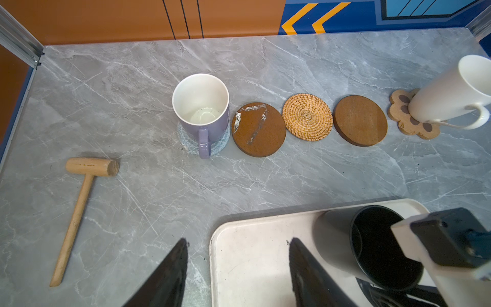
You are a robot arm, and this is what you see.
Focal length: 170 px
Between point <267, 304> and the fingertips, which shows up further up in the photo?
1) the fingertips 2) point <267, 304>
1)

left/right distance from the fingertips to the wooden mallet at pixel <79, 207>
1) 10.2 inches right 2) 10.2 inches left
2)

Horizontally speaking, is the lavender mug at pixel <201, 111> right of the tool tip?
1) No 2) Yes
1)

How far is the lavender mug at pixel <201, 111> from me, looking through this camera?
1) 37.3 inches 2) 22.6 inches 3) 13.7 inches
3)

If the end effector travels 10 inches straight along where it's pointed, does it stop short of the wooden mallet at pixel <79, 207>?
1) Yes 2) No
2)

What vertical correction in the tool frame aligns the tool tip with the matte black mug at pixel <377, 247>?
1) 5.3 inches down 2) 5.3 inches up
1)

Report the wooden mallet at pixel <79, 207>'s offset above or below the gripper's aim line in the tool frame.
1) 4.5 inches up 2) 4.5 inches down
2)

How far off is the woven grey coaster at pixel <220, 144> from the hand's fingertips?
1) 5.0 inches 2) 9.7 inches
2)

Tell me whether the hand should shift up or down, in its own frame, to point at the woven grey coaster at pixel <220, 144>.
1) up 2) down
2)

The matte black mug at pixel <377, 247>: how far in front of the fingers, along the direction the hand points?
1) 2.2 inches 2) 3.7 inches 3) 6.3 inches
2)

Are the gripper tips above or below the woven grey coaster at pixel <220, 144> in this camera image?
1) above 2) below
2)

